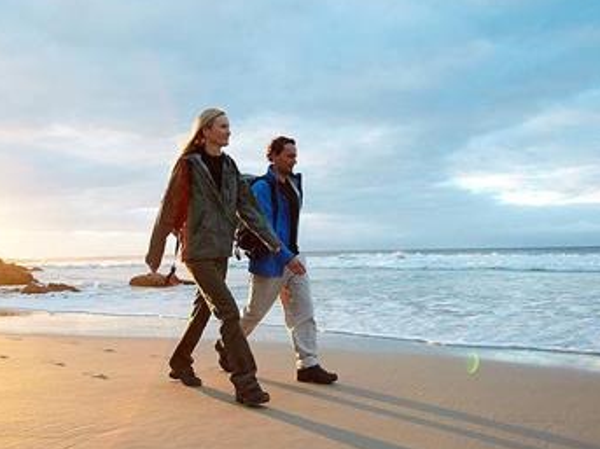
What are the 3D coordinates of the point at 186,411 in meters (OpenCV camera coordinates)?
(-0.73, 1.20, 3.66)

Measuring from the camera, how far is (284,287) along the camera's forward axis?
16.6 feet

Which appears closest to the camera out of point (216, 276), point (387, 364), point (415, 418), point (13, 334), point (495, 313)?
point (415, 418)

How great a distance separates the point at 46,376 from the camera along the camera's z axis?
458 centimetres

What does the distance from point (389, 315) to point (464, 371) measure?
178 inches

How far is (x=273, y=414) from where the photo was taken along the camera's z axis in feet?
12.1

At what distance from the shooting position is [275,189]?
198 inches

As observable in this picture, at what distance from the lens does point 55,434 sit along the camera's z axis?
9.76ft

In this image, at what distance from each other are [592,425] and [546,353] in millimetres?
2839

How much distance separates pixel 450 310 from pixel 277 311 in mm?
2970

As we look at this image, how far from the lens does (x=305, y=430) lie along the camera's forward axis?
10.9ft

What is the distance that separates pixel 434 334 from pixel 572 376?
272 centimetres

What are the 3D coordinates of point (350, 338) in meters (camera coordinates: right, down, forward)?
(0.64, 1.47, 7.55)

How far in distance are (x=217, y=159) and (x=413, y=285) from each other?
40.4 ft

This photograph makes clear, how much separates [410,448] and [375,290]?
1184cm

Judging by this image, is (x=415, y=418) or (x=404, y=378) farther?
(x=404, y=378)

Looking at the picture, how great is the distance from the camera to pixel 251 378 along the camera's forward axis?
3973 millimetres

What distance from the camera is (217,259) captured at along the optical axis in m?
4.39

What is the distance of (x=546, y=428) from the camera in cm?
343

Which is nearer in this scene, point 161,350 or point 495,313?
point 161,350

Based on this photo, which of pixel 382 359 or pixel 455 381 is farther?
pixel 382 359

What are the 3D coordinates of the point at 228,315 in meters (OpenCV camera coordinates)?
(-0.54, 0.68, 4.27)

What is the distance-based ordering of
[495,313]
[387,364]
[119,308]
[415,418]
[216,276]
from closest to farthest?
[415,418]
[216,276]
[387,364]
[495,313]
[119,308]
